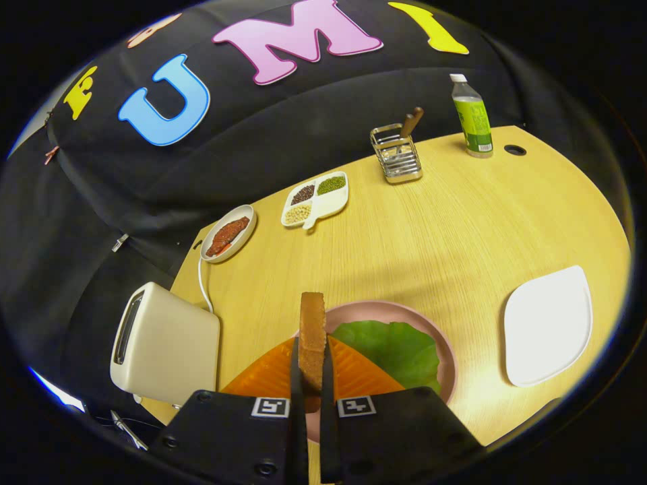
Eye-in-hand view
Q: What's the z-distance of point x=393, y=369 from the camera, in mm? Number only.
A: 164
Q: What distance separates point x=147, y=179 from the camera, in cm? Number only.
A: 59.2
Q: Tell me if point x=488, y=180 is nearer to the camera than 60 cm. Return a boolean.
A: True
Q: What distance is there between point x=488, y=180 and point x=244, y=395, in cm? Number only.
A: 44.9
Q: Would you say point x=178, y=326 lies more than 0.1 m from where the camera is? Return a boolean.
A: True
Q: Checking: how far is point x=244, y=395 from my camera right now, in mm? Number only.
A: 70
